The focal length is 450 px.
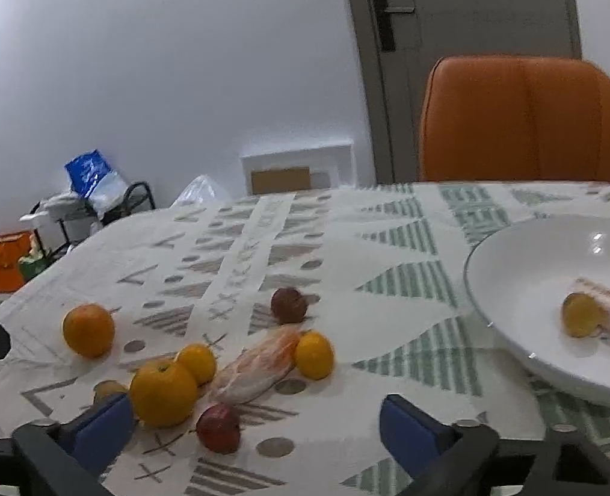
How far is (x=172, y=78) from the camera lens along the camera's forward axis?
1.748 m

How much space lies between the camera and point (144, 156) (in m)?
1.915

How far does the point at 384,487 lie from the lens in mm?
177

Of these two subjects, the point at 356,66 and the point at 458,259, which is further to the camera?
the point at 356,66

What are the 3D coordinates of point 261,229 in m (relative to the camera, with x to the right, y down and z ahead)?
(-0.047, -0.021, 0.484)

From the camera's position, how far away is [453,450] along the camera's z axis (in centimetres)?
7.9

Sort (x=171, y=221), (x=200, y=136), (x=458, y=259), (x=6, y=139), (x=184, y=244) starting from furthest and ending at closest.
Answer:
(x=6, y=139)
(x=200, y=136)
(x=171, y=221)
(x=184, y=244)
(x=458, y=259)

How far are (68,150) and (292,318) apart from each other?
2.084 meters

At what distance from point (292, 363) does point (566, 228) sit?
0.235 metres

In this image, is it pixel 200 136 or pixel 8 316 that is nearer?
pixel 8 316

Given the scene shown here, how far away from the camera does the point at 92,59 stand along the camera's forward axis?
69.10 inches

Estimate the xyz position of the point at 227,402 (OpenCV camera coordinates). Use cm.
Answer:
(-4.3, 8.7, 24.0)

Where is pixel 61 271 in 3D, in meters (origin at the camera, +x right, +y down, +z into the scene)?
(-0.286, 0.023, 0.477)

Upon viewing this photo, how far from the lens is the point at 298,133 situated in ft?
5.785

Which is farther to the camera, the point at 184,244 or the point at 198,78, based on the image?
the point at 198,78

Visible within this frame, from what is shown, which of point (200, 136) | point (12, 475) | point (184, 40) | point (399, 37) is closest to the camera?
point (12, 475)

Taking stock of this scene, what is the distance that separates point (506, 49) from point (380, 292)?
5.101ft

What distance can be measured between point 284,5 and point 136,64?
0.689m

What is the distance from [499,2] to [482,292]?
1608 millimetres

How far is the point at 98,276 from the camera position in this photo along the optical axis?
0.439m

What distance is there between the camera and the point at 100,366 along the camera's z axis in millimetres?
292

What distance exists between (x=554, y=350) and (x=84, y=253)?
0.515 meters

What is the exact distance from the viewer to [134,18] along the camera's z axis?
1649 mm
